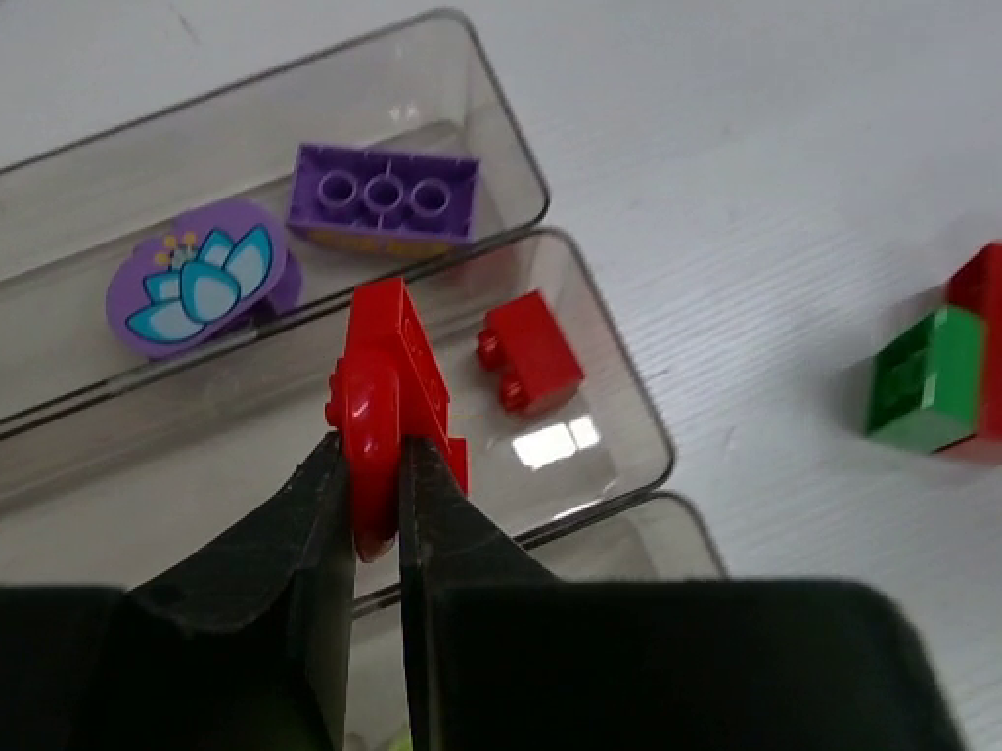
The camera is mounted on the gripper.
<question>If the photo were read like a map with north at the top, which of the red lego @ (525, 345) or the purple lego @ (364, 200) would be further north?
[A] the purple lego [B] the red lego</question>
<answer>[A]</answer>
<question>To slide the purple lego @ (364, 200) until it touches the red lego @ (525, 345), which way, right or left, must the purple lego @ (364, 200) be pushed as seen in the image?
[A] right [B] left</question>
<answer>[A]</answer>
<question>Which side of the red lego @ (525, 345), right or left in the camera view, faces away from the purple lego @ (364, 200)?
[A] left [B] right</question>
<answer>[B]</answer>
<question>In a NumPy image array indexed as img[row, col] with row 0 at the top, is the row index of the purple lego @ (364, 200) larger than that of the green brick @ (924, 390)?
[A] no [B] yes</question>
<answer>[A]</answer>
